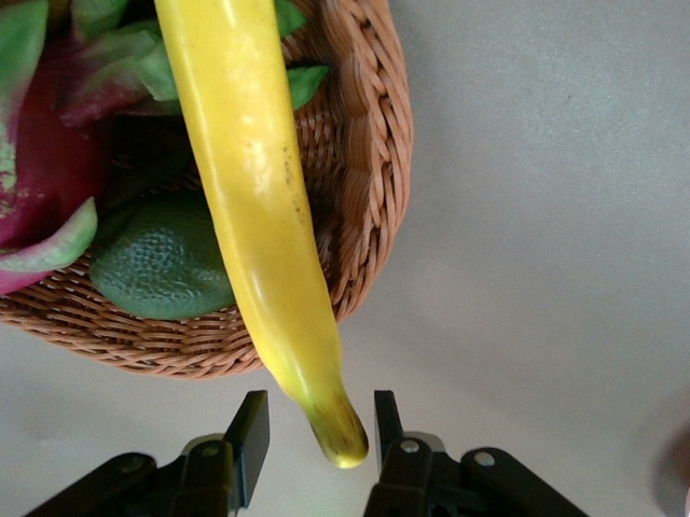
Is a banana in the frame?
yes
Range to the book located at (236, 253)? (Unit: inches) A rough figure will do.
book not visible
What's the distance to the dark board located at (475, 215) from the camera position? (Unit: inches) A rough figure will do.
no dark board in this image
